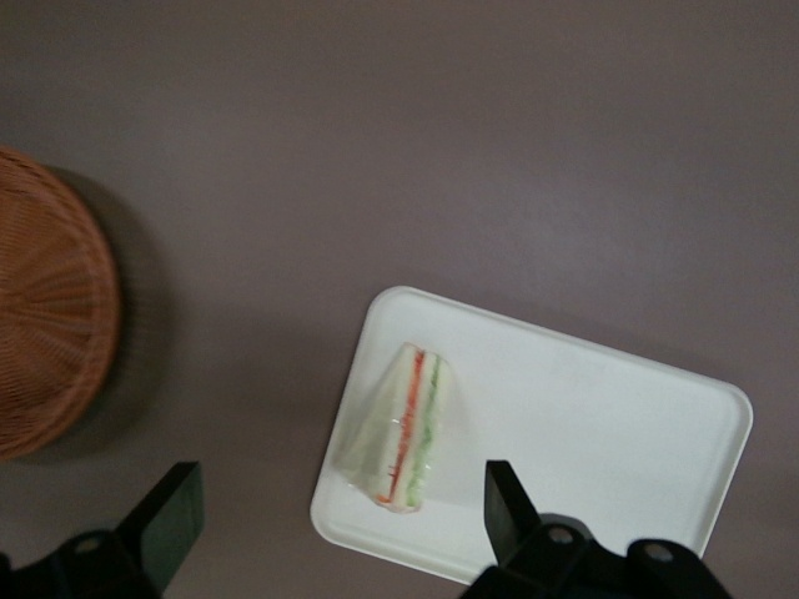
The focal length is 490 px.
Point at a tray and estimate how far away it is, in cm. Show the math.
Position in the image: (599, 424)
Edge pixels: (339, 406), (716, 520)
Size in the image = sqrt((716 - 339)^2 + (520 - 406)^2) = 394 px
Physical size: about 38.4 cm
Depth = focal length * physical size / size in the image = 490 * 38.4 / 394 = 47.8 cm
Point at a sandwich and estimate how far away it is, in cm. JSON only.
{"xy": [406, 429], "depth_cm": 45.4}
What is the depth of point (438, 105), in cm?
45.2
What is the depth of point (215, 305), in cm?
47.4
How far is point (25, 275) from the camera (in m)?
0.46
